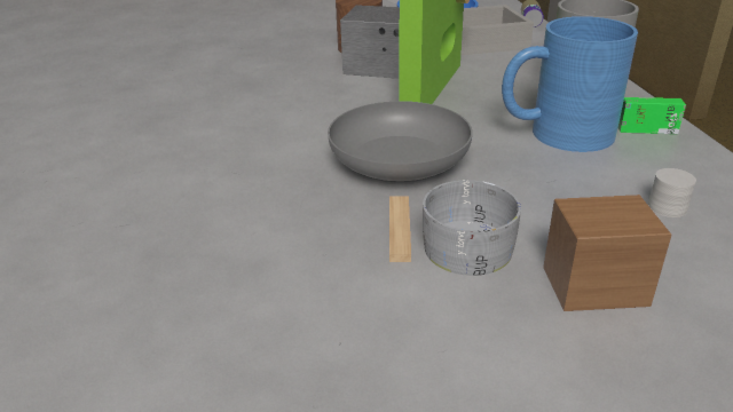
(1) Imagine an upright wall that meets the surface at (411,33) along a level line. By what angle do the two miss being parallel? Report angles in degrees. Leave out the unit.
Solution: 0
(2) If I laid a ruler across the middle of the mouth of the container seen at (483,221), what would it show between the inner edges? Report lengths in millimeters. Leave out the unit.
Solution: 61
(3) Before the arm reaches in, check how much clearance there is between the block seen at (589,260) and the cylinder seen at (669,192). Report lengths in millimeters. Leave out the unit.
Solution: 76
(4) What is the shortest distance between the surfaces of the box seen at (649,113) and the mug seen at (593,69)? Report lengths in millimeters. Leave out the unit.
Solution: 6
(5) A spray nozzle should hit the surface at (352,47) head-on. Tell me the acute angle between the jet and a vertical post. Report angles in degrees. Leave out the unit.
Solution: 90
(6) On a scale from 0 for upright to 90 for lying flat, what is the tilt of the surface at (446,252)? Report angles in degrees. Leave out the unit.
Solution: 4
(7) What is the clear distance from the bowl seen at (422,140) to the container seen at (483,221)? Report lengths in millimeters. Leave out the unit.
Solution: 40
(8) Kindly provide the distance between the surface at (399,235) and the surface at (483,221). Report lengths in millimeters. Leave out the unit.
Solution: 65
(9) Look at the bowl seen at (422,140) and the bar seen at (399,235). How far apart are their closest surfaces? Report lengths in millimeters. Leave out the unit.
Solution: 14
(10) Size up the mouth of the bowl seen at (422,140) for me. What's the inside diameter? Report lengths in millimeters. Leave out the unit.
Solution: 118
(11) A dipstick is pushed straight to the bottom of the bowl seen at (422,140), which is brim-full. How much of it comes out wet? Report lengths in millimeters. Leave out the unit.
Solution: 26
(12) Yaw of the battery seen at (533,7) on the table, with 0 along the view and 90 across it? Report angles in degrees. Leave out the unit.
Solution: 8
